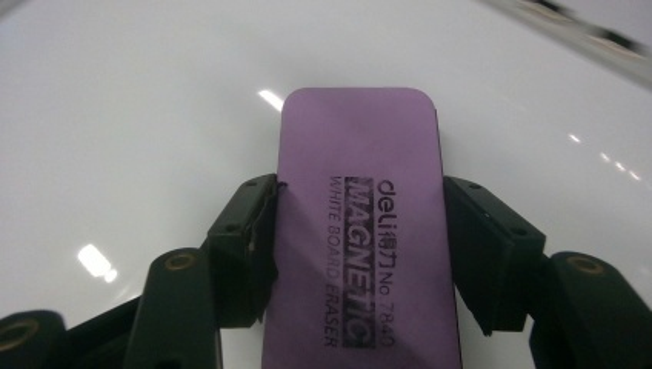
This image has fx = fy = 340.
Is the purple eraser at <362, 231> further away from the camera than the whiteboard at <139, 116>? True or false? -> false
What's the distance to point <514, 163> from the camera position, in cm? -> 13.1 centimeters or so.
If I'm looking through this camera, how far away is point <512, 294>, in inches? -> Depth: 2.7 inches.
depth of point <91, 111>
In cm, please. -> That's 14.4 centimeters.
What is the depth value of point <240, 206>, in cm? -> The depth is 7.7 centimeters.
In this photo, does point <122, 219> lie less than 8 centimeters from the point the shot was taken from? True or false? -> false
